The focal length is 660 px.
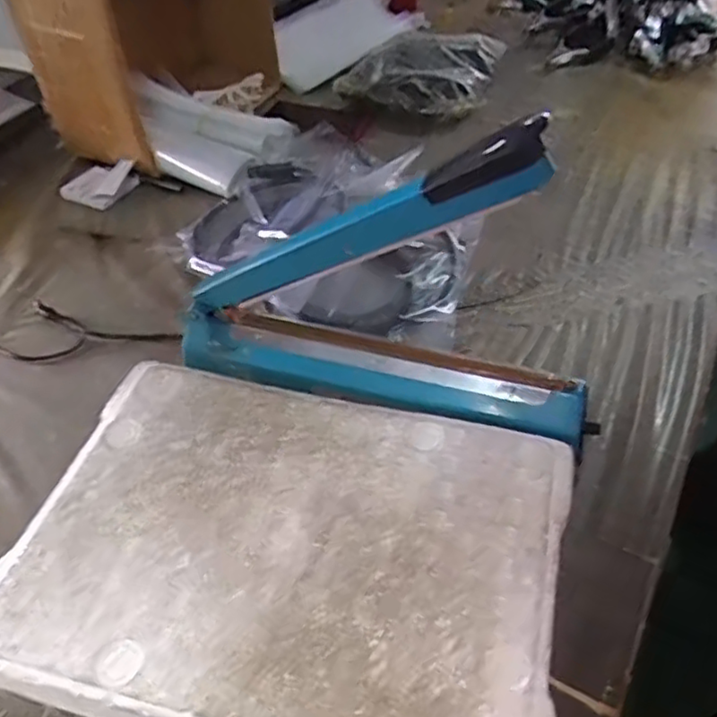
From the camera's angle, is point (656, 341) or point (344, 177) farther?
point (344, 177)

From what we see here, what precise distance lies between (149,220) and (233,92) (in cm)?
32.5

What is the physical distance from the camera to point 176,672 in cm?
43.5

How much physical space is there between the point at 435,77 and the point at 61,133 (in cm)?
59.3

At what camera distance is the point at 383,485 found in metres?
0.528

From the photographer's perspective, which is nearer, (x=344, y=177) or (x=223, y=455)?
(x=223, y=455)

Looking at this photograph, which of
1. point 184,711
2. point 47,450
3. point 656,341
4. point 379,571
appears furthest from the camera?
point 656,341

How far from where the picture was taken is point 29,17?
0.854 meters

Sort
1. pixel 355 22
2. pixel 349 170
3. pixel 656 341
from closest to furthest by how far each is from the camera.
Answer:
pixel 656 341 < pixel 349 170 < pixel 355 22

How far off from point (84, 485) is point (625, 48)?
122.6cm

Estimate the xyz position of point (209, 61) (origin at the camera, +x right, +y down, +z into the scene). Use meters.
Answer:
(-0.263, -0.525, 1.187)

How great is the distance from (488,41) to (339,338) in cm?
81.7

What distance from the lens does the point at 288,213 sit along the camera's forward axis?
0.813 meters

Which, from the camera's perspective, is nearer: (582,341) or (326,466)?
(326,466)

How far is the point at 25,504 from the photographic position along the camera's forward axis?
1.959 ft

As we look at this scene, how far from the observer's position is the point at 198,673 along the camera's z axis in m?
0.435

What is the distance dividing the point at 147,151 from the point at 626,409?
72.3 cm

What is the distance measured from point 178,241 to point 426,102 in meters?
0.485

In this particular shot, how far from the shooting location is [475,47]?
1.182 metres

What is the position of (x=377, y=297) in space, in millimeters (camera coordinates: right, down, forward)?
(23, -72, 780)

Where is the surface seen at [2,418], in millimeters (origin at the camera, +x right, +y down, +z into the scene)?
(-357, 61, 674)

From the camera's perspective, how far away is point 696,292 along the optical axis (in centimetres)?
78.5

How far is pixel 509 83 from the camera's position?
3.829 feet
